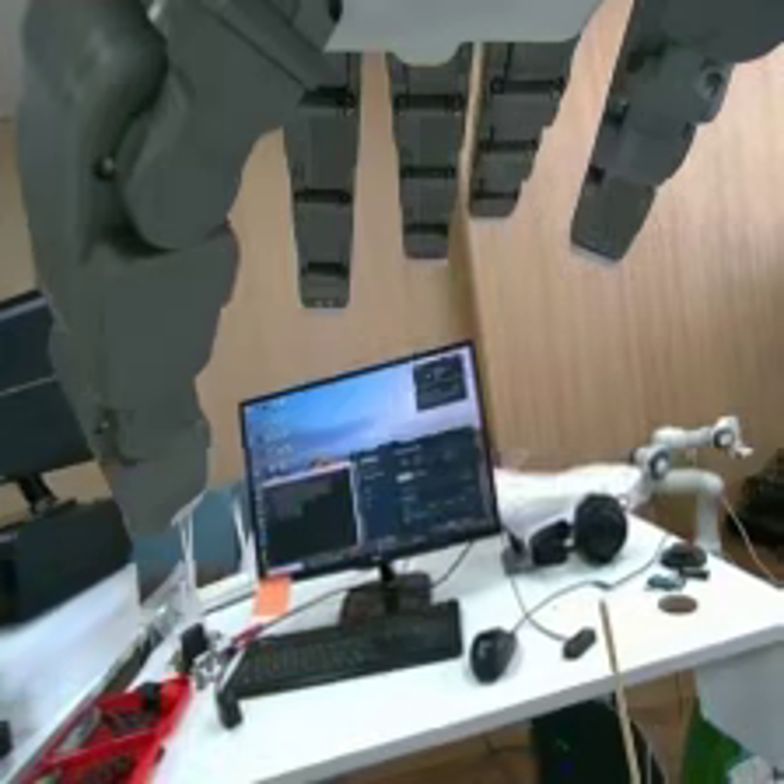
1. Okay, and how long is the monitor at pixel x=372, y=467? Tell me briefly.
52.7 cm, roughly.
